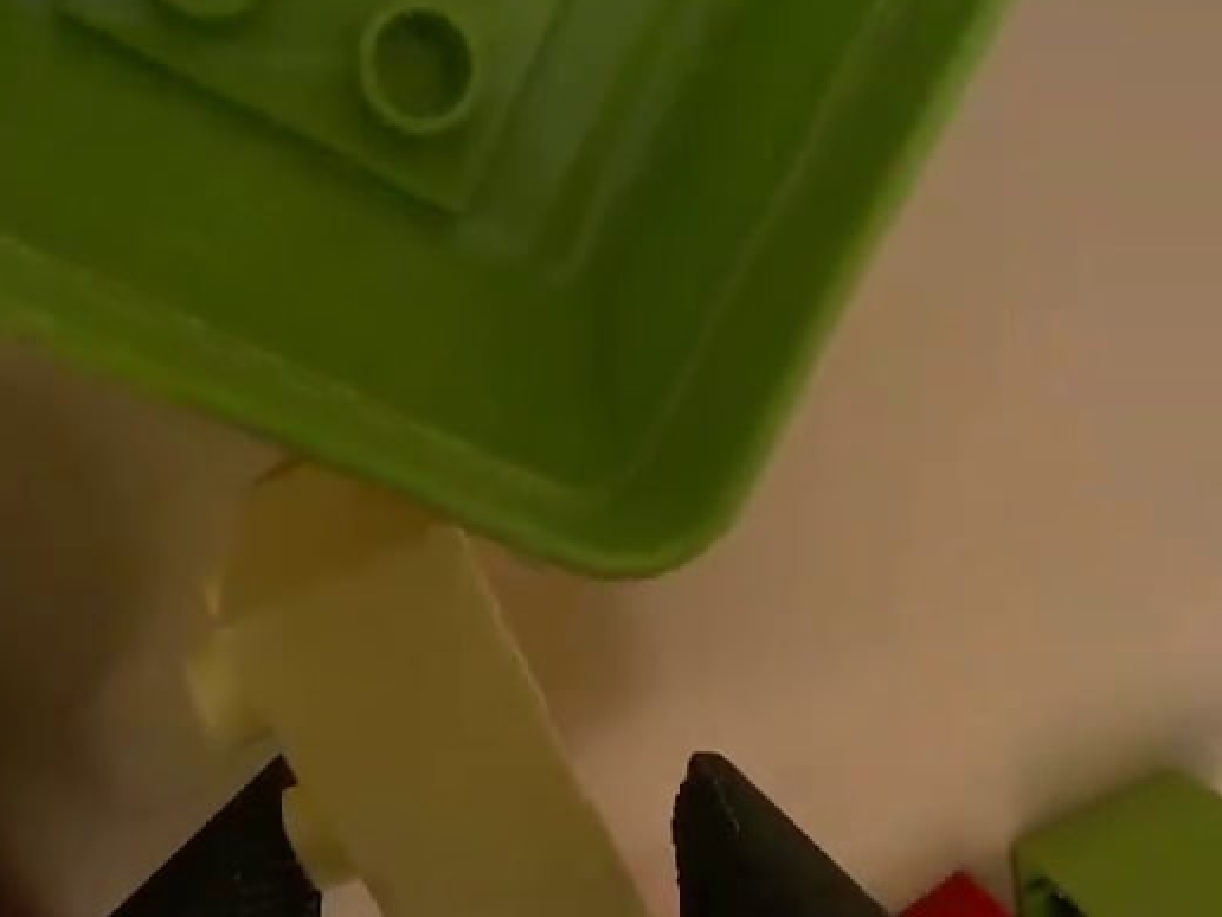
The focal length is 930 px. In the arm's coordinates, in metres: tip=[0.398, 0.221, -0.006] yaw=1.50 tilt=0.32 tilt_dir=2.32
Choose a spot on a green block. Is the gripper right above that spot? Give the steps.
Green block: pixel (1149, 877)
Spot straight below the gripper: (496, 806)
Offset right in the image ≈ 0.089 m
Offset up in the image ≈ -0.026 m
Image right, in the arm's axes = (cos(yaw), sin(yaw)) = (cos(1.50), sin(1.50)) = (0.071, 0.997)
Image up, in the arm's axes = (-sin(yaw), cos(yaw)) = (-0.997, 0.071)
Move = offset right × image right + offset up × image up = 0.089 × (0.071, 0.997) + (-0.026) × (-0.997, 0.071) = (0.032, 0.087) m
Target = tip + move = (0.398, 0.221) + (0.032, 0.087) = (0.430, 0.308) m
Length of the move = √(0.032² + 0.087²) = 0.093 m
Lined up (within 0.02 m)? 0.093 ≥ 0.02, so no
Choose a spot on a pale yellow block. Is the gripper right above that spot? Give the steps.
Pale yellow block: pixel (422, 747)
Spot straight below the gripper: (496, 806)
Offset right in the image ≈ -0.010 m
Offset up in the image ≈ 0.019 m
Image right, in the arm's axes = (cos(yaw), sin(yaw)) = (cos(1.50), sin(1.50)) = (0.071, 0.997)
Image up, in the arm's axes = (-sin(yaw), cos(yaw)) = (-0.997, 0.071)
Move = offset right × image right + offset up × image up = -0.010 × (0.071, 0.997) + 0.019 × (-0.997, 0.071) = (-0.020, -0.009) m
Target = tip + move = (0.398, 0.221) + (-0.020, -0.009) = (0.378, 0.212) m
Length of the move = √((-0.020)² + (-0.009)²) = 0.022 m
Lined up (within 0.02 m)? 0.022 ≥ 0.02, so no
